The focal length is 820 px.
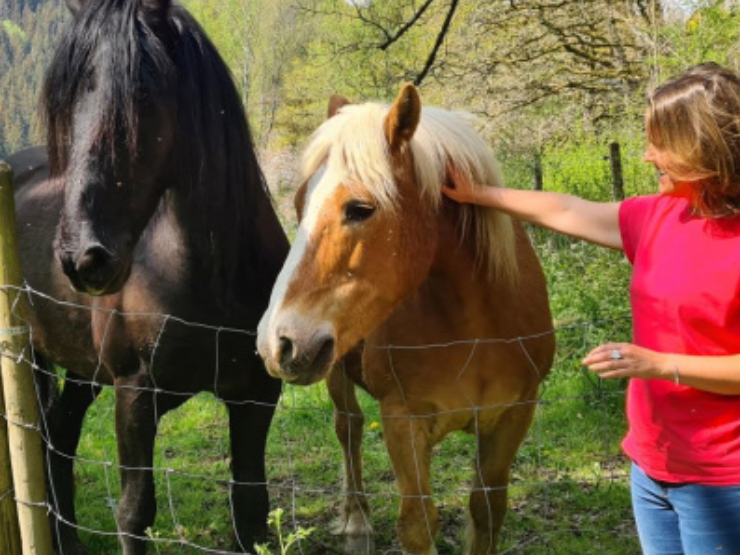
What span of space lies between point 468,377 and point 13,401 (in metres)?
1.77

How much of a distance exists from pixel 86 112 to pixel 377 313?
1.25 metres

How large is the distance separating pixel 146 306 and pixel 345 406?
151cm

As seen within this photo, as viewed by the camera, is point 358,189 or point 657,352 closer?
point 657,352

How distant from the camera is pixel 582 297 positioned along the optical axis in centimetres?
815

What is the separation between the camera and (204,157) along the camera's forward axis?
3.19 m

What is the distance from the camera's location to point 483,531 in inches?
134

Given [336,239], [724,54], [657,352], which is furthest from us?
[724,54]

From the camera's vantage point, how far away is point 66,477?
14.0 ft

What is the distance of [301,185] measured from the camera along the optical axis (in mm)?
2998

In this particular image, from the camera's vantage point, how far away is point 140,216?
2.91 m

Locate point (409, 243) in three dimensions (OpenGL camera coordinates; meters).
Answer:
(0.11, 0.11, -2.84)

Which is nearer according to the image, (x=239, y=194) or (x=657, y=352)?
(x=657, y=352)

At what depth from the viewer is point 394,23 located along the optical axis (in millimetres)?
6119

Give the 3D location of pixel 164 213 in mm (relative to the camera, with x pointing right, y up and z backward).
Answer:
(-831, 254, -3239)

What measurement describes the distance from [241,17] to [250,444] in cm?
4347

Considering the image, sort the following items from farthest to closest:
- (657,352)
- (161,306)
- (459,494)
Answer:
1. (459,494)
2. (161,306)
3. (657,352)

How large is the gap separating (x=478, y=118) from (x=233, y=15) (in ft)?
113

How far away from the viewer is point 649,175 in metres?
12.9

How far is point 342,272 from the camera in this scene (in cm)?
266

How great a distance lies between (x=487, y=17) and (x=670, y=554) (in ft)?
38.4

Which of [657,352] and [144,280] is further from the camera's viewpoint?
[144,280]

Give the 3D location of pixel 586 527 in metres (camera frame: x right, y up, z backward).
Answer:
(1.11, -1.33, -4.39)
